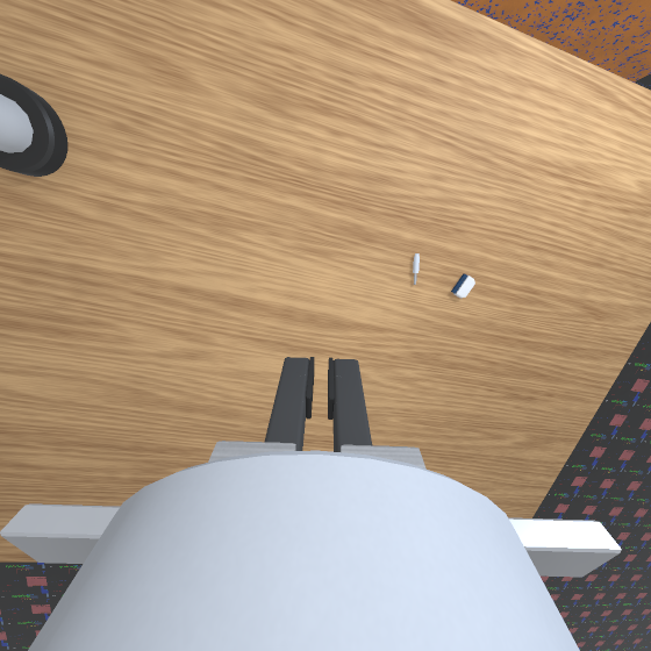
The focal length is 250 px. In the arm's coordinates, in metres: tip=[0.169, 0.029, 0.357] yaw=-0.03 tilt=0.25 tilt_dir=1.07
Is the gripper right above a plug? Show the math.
Plug: pixel (415, 266)
Where the gripper would land: (303, 284)
Error right in the picture ~ 0.168 m
Error up in the picture ~ 0.031 m
Picture right, in the arm's axes = (cos(yaw), sin(yaw)) = (cos(-0.03), sin(-0.03)) = (1.000, -0.030)
Picture up, in the arm's axes = (-sin(yaw), cos(yaw)) = (0.030, 1.000)
Move = error right * picture right + error up * picture up = 0.168 * (1.000, -0.030) + 0.031 * (0.030, 1.000) = (0.169, 0.026) m
New position = tip + move = (0.169, 0.029) + (0.169, 0.026) = (0.338, 0.055) m
Distance to move = sqrt(0.169**2 + 0.026**2) = 0.171 m
Lined up (within 0.02 m)? 0.171 >= 0.02, so no
